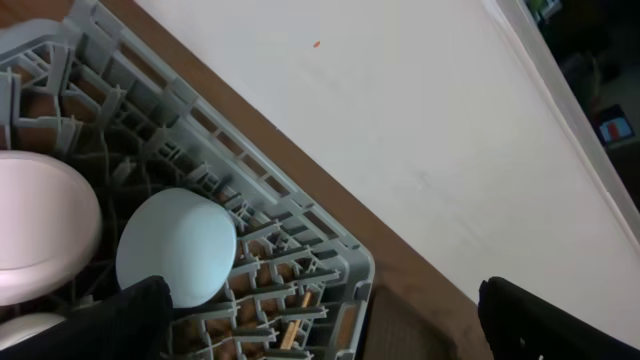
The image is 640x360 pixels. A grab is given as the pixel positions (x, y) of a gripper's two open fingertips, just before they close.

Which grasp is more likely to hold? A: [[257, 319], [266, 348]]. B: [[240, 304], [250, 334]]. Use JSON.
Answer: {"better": "A", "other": "misses"}

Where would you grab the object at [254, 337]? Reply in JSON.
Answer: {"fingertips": [[256, 319], [264, 350]]}

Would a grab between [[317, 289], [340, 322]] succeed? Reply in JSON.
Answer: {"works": false, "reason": "misses"}

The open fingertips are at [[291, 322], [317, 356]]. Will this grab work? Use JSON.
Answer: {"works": false, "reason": "misses"}

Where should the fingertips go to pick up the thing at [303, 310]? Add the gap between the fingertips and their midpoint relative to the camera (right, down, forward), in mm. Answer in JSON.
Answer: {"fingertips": [[306, 324], [319, 302]], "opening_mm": 36, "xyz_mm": [-12, 170, 416]}

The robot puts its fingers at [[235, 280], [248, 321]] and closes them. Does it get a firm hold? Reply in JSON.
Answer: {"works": false, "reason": "misses"}

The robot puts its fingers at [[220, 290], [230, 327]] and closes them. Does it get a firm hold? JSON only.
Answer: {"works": true}

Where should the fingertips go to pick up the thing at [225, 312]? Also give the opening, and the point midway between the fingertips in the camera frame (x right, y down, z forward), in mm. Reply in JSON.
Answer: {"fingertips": [[220, 289], [233, 326]], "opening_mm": 45, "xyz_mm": [-113, 151, 383]}

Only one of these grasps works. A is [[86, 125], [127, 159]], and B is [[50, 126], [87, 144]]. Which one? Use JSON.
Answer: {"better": "B", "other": "misses"}

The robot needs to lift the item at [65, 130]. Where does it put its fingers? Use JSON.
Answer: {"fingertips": [[42, 120], [92, 155]]}

